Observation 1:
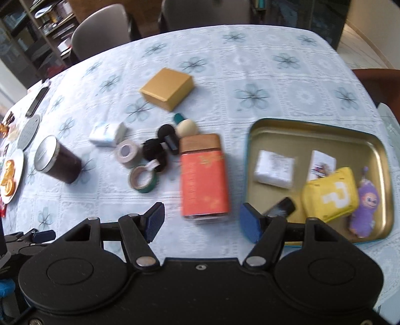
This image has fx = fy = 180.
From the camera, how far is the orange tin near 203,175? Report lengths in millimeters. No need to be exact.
About 247 millimeters
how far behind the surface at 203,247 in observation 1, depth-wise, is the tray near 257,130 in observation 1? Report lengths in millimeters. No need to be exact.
About 55 millimeters
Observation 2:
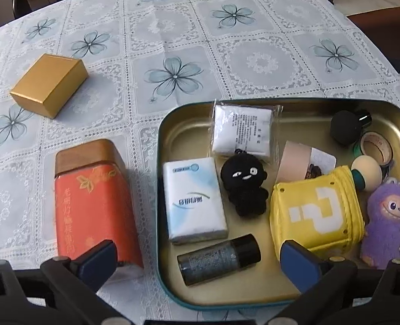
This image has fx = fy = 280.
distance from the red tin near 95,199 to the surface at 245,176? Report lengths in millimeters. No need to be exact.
About 132 millimeters
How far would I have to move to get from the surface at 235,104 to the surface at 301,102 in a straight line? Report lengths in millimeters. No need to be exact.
About 80 millimeters
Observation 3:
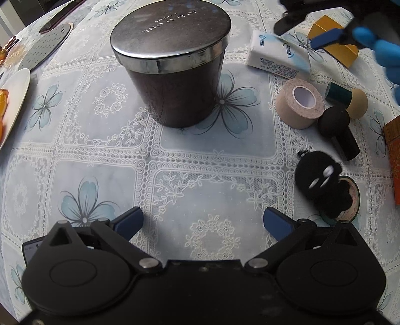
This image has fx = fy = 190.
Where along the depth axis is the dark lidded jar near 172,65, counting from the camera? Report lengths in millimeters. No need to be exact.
About 93 millimeters
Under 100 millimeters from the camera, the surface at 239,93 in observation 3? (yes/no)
No
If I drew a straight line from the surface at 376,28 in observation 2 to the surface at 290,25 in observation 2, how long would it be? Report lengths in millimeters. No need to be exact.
About 361 millimeters
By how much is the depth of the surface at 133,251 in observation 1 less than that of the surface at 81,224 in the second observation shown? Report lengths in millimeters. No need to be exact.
150 millimeters
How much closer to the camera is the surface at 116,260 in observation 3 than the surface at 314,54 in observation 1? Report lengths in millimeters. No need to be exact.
353 millimeters
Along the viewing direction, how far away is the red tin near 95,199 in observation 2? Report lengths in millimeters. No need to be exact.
About 223 millimeters
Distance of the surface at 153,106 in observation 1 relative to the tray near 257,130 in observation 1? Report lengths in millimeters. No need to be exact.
About 231 millimeters
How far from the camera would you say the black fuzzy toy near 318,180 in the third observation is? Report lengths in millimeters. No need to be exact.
About 139 millimeters
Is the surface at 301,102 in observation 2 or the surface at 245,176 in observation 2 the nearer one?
The surface at 245,176 in observation 2
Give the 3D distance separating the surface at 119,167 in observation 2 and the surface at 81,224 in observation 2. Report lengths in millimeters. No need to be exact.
About 66 millimeters
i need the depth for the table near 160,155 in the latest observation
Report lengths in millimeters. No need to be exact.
About 173 millimeters
